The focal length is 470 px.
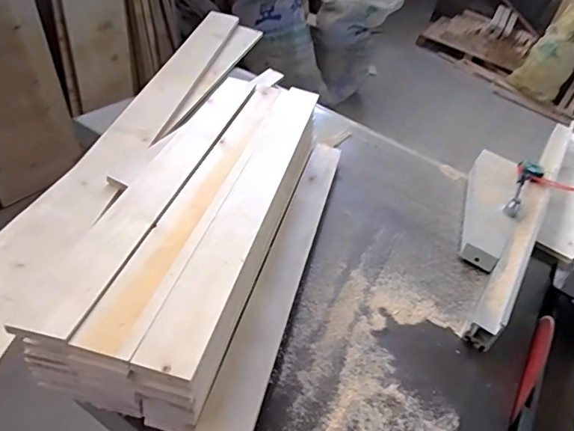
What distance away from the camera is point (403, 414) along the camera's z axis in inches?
26.80

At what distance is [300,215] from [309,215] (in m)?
0.020

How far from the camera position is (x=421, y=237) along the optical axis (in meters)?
0.985

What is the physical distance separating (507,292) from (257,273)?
0.439 metres

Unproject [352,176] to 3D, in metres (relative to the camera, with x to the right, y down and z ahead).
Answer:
(0.152, -0.089, 1.084)

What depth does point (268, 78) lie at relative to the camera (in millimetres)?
1250

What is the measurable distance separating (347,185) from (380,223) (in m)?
0.123

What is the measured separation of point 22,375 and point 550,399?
1.150 m

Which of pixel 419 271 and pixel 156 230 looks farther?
pixel 419 271

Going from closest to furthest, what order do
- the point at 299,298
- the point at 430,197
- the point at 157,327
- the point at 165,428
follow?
the point at 157,327 → the point at 165,428 → the point at 299,298 → the point at 430,197

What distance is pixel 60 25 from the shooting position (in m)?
1.161

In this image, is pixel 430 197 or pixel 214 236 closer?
pixel 214 236

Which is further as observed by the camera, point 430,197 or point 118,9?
point 118,9

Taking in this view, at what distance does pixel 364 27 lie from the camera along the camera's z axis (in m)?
2.055

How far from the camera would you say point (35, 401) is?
1.138 metres

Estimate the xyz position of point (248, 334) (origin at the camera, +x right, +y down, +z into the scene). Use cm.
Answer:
(-5.6, 17.5, 70.0)

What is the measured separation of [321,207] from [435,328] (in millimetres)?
312

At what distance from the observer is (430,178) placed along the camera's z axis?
1134 millimetres

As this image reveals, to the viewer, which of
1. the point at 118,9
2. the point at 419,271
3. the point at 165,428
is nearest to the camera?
the point at 165,428

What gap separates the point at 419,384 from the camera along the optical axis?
723 mm

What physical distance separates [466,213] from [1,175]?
1.178 m

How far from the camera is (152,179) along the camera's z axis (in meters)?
0.713

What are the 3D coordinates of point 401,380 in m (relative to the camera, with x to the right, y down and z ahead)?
(0.179, 0.257, 0.724)
